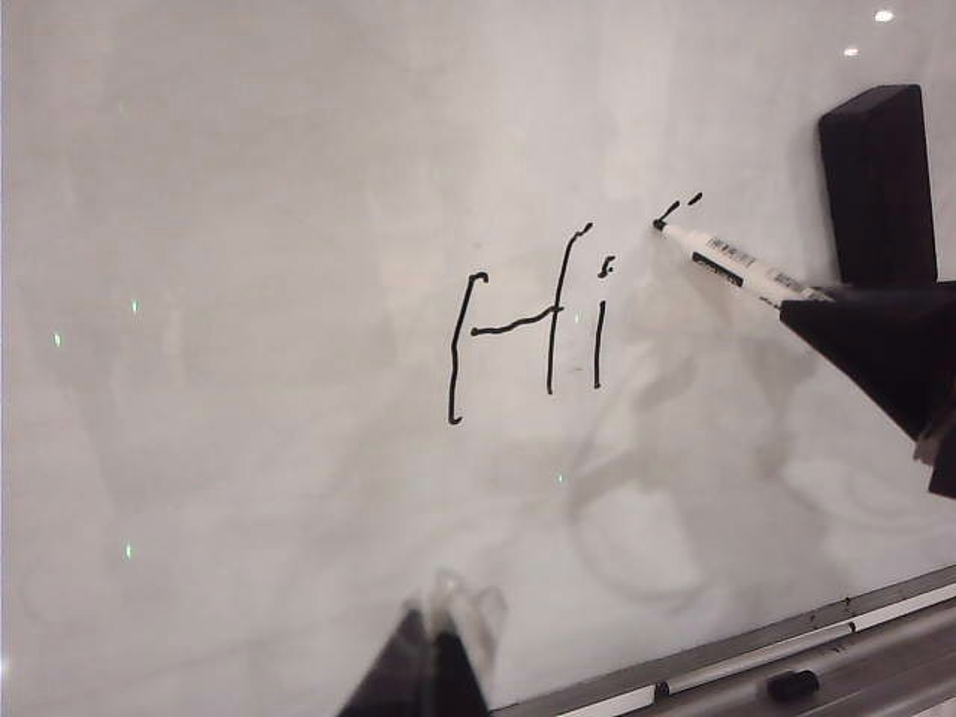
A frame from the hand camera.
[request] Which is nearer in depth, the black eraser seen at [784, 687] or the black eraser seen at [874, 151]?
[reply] black eraser seen at [874, 151]
